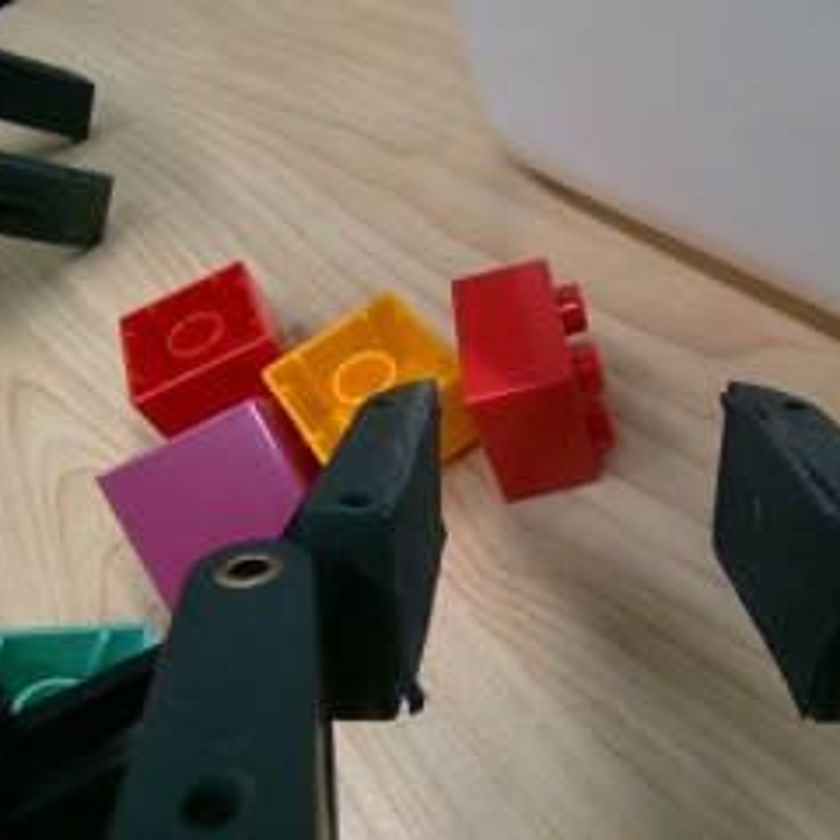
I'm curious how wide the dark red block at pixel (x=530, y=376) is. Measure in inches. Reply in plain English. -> The dark red block at pixel (x=530, y=376) is roughly 0.9 inches across.
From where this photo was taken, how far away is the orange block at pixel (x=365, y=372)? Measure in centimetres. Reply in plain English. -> The z-distance from the camera to the orange block at pixel (x=365, y=372) is 15.1 centimetres.
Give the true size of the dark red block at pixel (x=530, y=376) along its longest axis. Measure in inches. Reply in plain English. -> From one end to the other, the dark red block at pixel (x=530, y=376) is roughly 1.7 inches.
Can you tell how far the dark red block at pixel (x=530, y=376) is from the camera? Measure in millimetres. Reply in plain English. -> The range from the camera to the dark red block at pixel (x=530, y=376) is 126 millimetres.
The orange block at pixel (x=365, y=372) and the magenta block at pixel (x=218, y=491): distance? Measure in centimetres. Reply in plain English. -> The Euclidean distance from the orange block at pixel (x=365, y=372) to the magenta block at pixel (x=218, y=491) measures 3.6 centimetres.
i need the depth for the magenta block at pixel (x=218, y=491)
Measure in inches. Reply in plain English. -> The magenta block at pixel (x=218, y=491) sits 5.3 inches from the camera.
